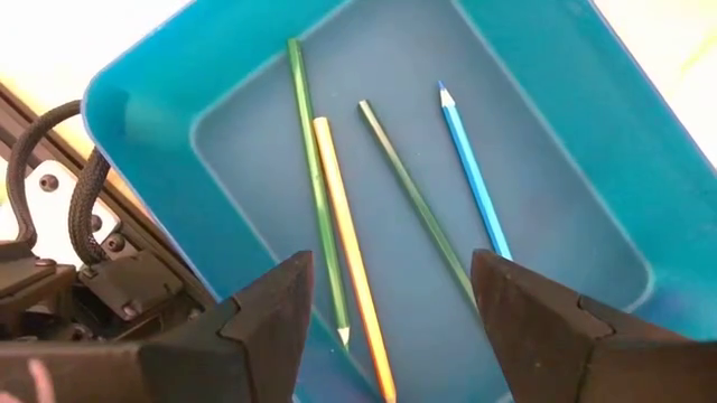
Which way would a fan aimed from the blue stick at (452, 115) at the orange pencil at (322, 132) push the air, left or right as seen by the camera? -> Left.
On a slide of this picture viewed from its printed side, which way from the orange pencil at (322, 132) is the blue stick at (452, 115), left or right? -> Right.
